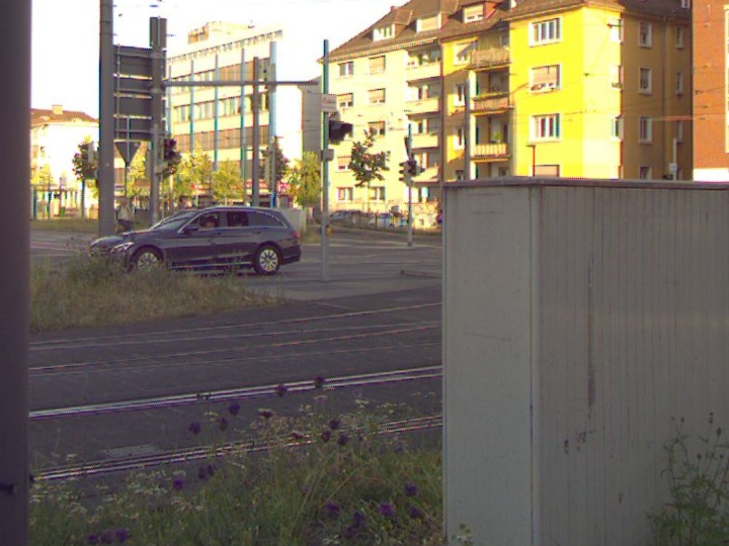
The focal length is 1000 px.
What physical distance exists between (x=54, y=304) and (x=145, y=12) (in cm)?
1898

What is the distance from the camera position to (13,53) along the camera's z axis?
221cm

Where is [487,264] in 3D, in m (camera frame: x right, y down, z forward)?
(0.33, -0.03, 2.92)

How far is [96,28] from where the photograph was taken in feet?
86.2

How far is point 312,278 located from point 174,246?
3618mm

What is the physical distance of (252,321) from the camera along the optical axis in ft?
39.0

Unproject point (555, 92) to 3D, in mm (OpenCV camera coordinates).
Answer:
(12639, -11951, 71024)

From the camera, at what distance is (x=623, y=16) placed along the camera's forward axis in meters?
72.7

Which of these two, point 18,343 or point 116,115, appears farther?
point 116,115

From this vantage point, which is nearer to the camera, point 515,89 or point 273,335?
point 273,335

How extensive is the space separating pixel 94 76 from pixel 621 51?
175 feet

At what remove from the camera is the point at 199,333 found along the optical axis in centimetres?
1077

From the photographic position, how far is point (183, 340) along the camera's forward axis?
10120 mm

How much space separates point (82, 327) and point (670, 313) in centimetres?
868

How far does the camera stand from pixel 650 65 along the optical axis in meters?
74.9

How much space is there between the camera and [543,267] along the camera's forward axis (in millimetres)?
2850

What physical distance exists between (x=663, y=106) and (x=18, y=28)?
77460 mm

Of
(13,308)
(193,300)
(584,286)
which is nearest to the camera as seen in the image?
(584,286)

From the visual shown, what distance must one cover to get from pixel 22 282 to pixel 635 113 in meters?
66.6

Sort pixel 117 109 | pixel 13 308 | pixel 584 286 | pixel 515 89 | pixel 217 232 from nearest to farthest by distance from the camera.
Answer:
pixel 584 286 < pixel 13 308 < pixel 217 232 < pixel 117 109 < pixel 515 89

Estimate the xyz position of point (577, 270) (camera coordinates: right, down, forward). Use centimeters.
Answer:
(57, -1, 296)

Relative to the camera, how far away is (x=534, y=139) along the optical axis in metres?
72.6
